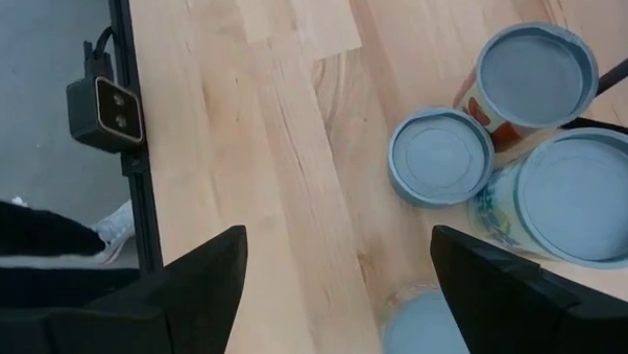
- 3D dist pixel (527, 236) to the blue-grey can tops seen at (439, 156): 7.6 centimeters.
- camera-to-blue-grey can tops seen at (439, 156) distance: 22.1 centimeters.
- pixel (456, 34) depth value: 26.4 centimeters.
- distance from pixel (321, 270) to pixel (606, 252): 16.0 centimeters.
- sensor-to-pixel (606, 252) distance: 15.2 centimeters.
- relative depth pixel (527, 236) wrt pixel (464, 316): 7.2 centimeters.
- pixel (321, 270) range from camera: 24.4 centimeters.
